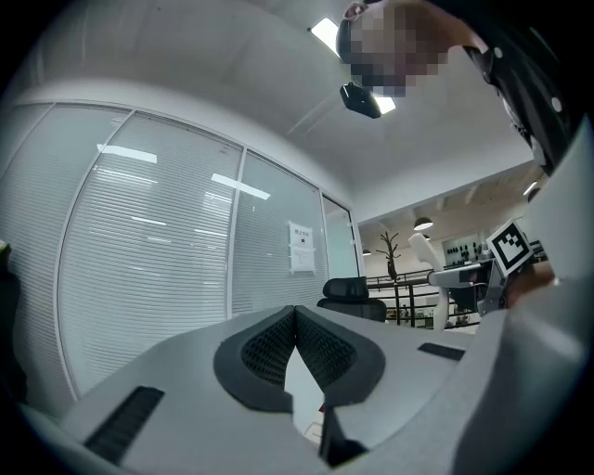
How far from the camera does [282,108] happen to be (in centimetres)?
163.2

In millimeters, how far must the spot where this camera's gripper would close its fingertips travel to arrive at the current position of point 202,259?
867

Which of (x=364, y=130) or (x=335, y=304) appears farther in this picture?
(x=364, y=130)

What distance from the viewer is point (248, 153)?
3.859 feet

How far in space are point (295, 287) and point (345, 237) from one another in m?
1.315

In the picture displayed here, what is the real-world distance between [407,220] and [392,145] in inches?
140.02

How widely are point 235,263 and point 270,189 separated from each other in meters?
0.739

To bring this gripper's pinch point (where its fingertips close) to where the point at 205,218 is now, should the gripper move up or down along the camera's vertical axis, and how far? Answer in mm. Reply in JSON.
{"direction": "up", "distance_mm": 180}

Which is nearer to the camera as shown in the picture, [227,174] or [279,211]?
[227,174]

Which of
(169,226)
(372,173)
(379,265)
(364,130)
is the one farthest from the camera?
(379,265)

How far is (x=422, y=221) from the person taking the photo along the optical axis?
2621 millimetres

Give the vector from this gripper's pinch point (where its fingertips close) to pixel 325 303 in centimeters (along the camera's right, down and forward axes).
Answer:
(23.2, 45.3, 88.7)

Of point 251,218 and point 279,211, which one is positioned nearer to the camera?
point 251,218

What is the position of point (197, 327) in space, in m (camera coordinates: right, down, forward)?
(-0.555, 0.515, 0.630)

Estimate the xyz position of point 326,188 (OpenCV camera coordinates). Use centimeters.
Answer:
(47.5, -71.9, 196.0)

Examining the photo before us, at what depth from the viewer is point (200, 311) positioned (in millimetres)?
674

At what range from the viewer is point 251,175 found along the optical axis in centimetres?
114.2

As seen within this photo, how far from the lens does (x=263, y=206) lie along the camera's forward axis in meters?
1.156

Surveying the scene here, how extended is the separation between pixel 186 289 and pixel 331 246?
1.578 metres

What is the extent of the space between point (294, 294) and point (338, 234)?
117.3 centimetres

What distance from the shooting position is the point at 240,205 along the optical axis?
1016 mm

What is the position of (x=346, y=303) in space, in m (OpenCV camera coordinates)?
(0.361, 0.453, 0.872)

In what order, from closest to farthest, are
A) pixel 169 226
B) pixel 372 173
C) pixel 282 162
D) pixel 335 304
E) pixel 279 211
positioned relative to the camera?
pixel 169 226 < pixel 335 304 < pixel 279 211 < pixel 282 162 < pixel 372 173

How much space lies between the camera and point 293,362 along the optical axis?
1.833 ft

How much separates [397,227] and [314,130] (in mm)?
5042

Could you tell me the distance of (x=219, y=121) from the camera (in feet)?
3.356

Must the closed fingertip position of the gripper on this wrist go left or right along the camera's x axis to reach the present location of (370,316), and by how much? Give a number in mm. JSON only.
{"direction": "right", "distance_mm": 455}
